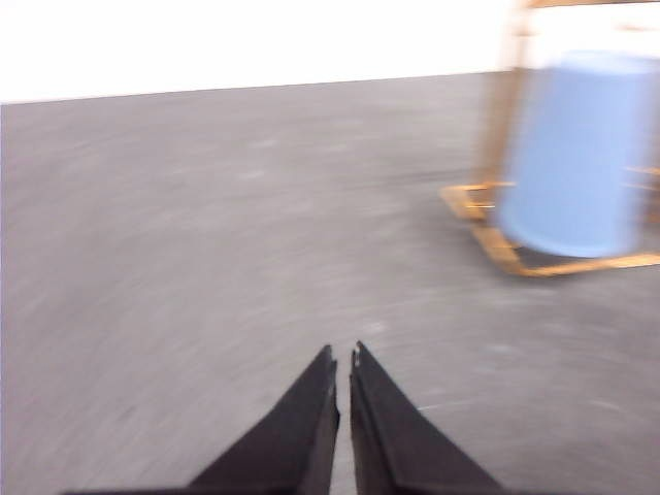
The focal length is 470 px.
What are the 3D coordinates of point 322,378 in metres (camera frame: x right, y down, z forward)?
(-0.005, 0.029, 0.103)

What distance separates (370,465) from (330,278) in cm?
26.4

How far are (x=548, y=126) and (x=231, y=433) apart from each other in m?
0.252

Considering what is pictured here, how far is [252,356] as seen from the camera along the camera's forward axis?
11.34 inches

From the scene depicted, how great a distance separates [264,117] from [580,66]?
421mm

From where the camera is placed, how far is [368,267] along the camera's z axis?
1.171 feet

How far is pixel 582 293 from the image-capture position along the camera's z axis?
1.098 feet

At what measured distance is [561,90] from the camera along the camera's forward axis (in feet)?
0.883

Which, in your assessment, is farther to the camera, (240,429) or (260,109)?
(260,109)

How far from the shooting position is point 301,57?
68.8 centimetres

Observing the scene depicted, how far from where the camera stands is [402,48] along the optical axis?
0.707 m

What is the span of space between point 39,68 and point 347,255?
21.69 inches

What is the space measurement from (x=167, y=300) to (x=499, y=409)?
22.6cm

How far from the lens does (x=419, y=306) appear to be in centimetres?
32.3

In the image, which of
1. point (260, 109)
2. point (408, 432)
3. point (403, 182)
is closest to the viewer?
point (408, 432)

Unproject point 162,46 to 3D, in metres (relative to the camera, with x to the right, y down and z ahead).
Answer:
(-0.249, -0.275, 0.648)

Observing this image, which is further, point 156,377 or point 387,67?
point 387,67

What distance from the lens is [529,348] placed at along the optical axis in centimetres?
29.4

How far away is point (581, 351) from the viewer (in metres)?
0.292

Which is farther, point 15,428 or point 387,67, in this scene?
point 387,67

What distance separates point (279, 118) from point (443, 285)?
0.358 meters

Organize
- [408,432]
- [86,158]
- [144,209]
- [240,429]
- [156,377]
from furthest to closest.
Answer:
[86,158]
[144,209]
[156,377]
[240,429]
[408,432]

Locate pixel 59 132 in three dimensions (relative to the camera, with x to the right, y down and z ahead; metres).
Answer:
(-0.339, -0.137, 0.563)
